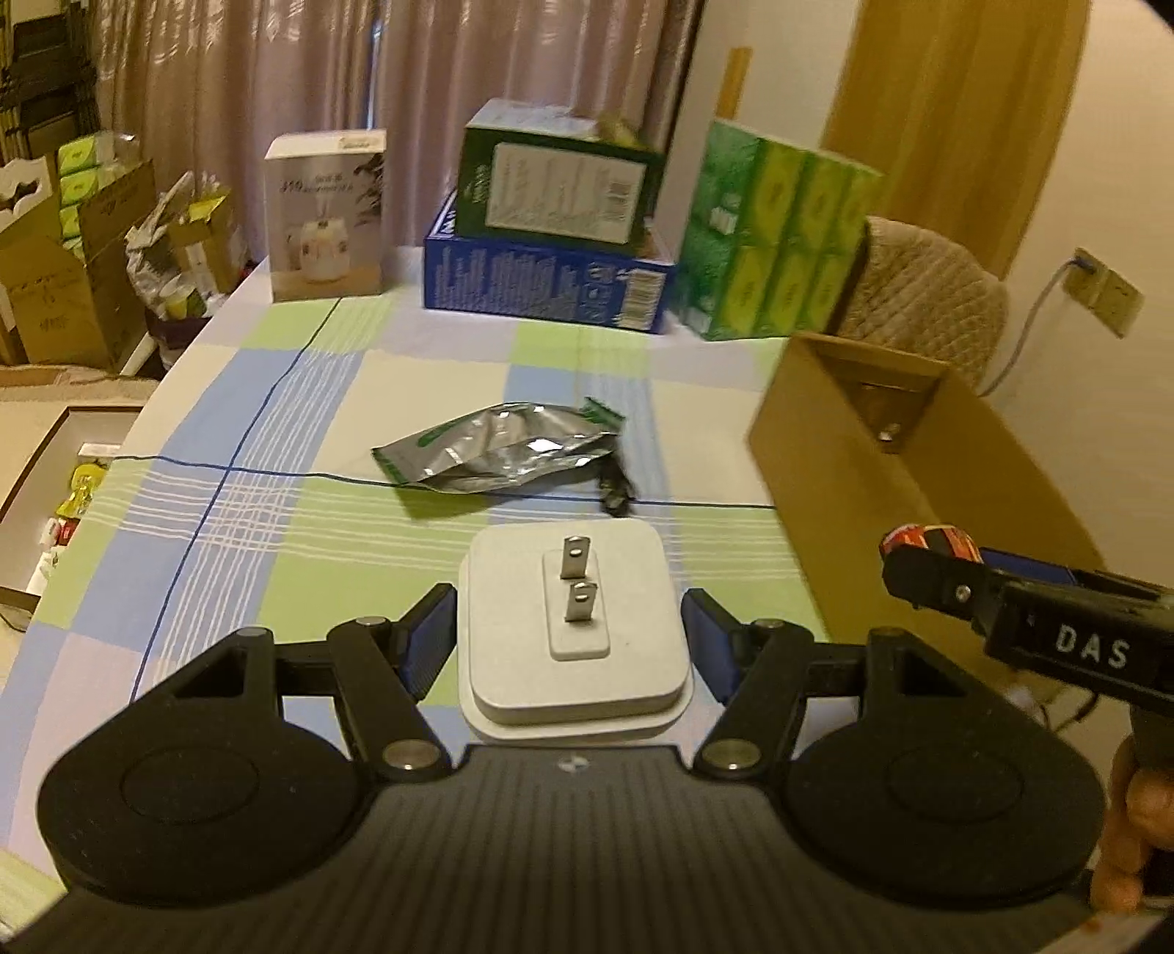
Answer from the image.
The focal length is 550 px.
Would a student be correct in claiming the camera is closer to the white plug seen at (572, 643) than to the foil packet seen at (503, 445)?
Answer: yes
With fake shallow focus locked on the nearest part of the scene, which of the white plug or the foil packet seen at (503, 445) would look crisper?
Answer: the white plug
